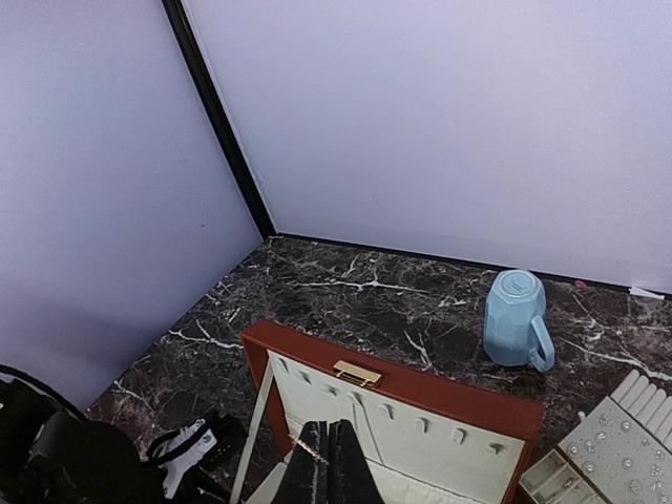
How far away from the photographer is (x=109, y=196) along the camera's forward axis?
2.045 feet

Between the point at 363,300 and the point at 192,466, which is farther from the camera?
the point at 363,300

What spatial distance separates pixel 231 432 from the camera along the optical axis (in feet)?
0.887

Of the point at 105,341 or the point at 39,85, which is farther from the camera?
the point at 105,341

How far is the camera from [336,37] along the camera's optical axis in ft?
1.672

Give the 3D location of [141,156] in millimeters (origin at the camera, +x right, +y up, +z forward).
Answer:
(-384, 199, 663)

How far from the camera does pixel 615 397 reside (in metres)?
0.296

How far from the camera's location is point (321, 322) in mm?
592

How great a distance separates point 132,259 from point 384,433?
2.094ft

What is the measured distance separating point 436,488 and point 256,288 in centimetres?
56.1

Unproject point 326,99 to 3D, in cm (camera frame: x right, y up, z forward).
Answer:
(0.0, 27.3, 60.2)

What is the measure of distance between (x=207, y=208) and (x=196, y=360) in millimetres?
369

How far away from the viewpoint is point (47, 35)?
0.448 m

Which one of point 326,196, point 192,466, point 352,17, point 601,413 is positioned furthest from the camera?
point 326,196

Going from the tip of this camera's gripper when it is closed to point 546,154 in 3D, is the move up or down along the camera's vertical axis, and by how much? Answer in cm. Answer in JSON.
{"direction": "up", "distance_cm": 19.0}

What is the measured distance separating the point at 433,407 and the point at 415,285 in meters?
0.416

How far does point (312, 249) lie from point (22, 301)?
0.618 meters

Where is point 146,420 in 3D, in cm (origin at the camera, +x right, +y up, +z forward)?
(-30.1, -28.1, 50.7)

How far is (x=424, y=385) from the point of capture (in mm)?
209

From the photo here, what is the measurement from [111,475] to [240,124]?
745 millimetres

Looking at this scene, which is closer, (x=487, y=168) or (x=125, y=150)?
(x=487, y=168)

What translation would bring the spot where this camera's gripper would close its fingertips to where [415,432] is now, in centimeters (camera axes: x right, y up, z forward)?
(6.2, -7.3, 13.1)

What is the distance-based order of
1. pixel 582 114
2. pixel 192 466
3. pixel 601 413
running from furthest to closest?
pixel 582 114 → pixel 601 413 → pixel 192 466

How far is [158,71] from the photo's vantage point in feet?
2.141

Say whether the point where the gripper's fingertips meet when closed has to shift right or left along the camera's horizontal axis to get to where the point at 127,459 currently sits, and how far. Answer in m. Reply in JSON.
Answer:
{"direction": "left", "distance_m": 0.134}

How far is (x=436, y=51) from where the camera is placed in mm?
439

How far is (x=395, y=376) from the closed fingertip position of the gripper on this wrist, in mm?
139
